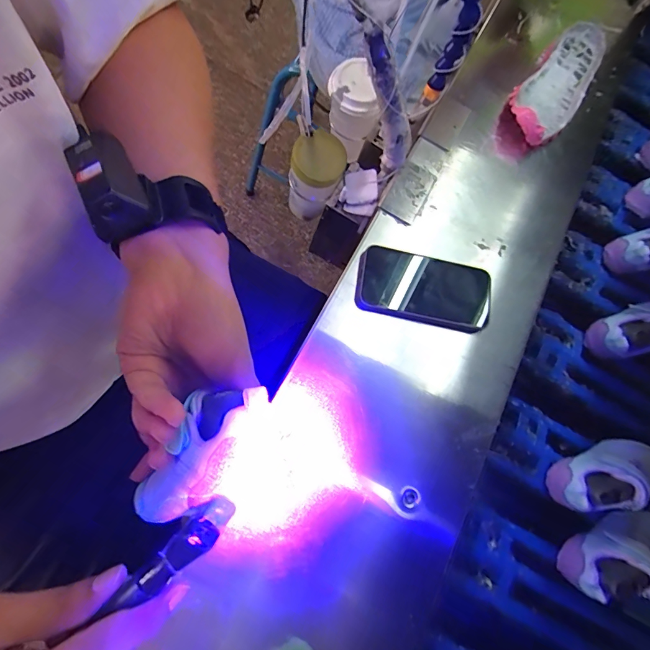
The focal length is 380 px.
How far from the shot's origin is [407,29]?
0.688 meters

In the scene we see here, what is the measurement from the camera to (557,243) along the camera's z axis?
544 millimetres

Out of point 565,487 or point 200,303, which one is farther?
point 565,487

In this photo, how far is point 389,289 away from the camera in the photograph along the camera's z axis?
453 mm

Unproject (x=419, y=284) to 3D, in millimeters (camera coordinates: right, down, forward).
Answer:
(113, -49, 458)

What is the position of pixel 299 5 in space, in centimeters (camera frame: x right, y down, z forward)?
(-4.7, -59.9, 71.9)

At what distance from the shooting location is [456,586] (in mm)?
431

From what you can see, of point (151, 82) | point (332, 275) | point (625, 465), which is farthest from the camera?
point (332, 275)

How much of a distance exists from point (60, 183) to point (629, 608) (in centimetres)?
71.9

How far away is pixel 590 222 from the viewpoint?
0.621 m

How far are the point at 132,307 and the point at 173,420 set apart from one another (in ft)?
0.258

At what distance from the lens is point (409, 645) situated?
1.317ft

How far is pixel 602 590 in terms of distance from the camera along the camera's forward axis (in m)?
0.403

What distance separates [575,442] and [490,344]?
184mm

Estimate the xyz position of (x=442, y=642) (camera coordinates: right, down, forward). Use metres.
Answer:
(0.126, 0.341, 0.411)

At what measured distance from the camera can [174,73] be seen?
31.3 centimetres

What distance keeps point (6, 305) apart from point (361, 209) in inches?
16.32

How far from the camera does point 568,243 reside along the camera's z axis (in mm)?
582

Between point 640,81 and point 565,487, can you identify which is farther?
point 640,81

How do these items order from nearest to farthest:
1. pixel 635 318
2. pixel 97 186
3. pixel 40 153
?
pixel 97 186 → pixel 40 153 → pixel 635 318

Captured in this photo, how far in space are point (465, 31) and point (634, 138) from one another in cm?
43.9

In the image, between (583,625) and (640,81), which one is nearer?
(583,625)

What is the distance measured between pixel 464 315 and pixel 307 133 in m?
0.322
